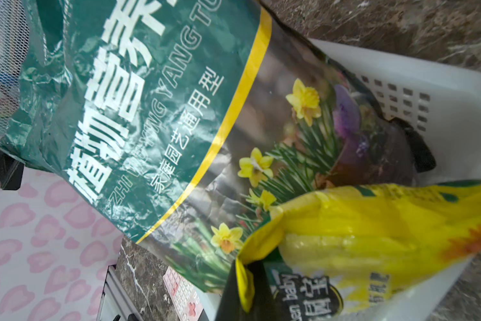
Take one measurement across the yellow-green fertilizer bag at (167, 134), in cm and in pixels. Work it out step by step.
Actual size: about 17.2 cm
Endpoints: (108, 219), (259, 3)
Size in pixels = sqrt((259 - 108)^2 + (219 - 3)^2) = 264 px
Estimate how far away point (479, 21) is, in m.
0.20
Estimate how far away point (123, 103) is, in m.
0.13
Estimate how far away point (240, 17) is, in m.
0.12
